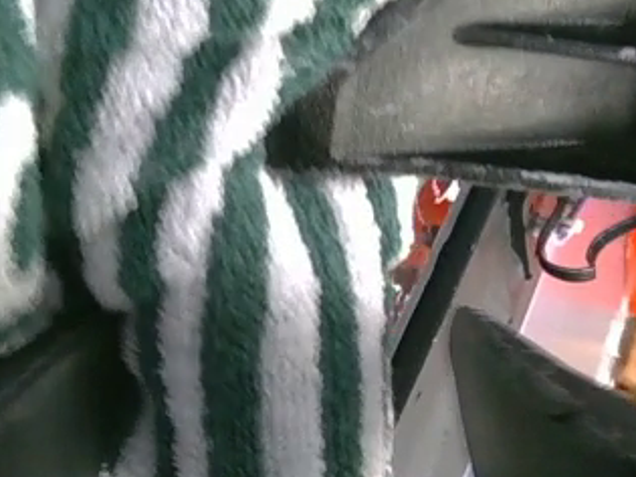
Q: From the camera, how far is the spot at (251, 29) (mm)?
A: 96 mm
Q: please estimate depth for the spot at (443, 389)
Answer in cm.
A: 35.8 cm
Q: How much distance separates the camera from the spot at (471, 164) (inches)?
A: 5.0 in
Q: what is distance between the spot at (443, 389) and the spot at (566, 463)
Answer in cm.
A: 27.5 cm
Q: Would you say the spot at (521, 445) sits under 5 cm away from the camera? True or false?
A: False
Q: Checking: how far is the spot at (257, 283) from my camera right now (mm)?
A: 111 mm
